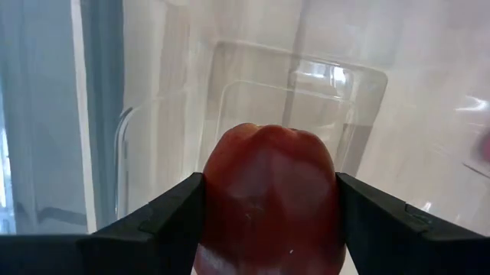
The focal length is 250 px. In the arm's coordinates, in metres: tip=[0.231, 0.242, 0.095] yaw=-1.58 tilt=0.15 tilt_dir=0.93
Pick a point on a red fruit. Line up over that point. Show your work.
Red fruit: pixel (269, 199)
Spot straight below the gripper: (270, 182)
Gap right in the picture ~ 0.001 m
Gap up in the picture ~ 0.003 m
Picture right, in the arm's axes = (cos(yaw), sin(yaw)) = (cos(-1.58), sin(-1.58)) = (-0.009, -1.000)
Picture up, in the arm's axes = (-sin(yaw), cos(yaw)) = (1.000, -0.009)
Move = gap right * picture right + gap up * picture up = 0.001 * (-0.009, -1.000) + 0.003 * (1.000, -0.009) = (0.003, -0.001) m
New position = tip + move = (0.231, 0.242) + (0.003, -0.001) = (0.234, 0.241) m
Length of the move = sqrt(0.003**2 + (-0.001)**2) = 0.003 m
Lined up already (within 0.02 m)? 0.003 < 0.02, so yes
